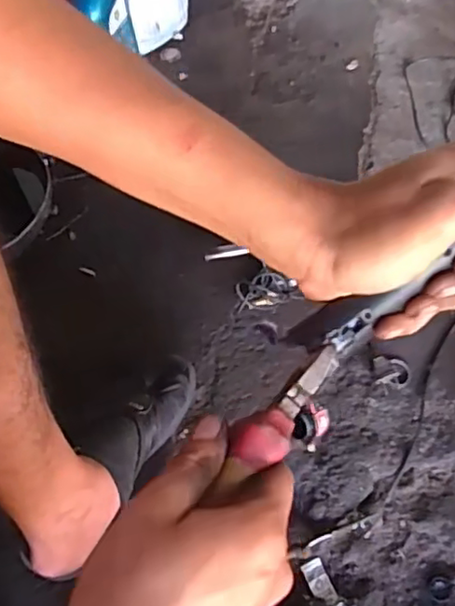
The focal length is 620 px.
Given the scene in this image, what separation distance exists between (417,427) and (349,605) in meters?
0.229

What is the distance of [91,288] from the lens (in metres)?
0.895

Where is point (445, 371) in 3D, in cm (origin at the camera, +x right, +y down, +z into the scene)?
(29.3, 9.4, 79.7)

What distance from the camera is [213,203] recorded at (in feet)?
1.003

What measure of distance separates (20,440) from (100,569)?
25.8 cm

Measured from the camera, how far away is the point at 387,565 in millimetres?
695

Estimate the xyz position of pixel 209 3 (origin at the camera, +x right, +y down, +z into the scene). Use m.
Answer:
(-0.029, -0.581, 1.235)

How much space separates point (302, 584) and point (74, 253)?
1.832 ft

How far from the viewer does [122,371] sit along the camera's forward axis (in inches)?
30.88

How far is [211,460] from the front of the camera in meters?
0.292

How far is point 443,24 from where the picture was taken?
116.5 centimetres

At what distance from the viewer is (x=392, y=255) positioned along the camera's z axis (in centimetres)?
27.7

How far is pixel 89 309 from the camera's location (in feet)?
2.891

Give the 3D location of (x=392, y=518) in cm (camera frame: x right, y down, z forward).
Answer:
(20.0, 26.2, 71.7)

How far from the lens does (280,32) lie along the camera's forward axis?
1157 mm
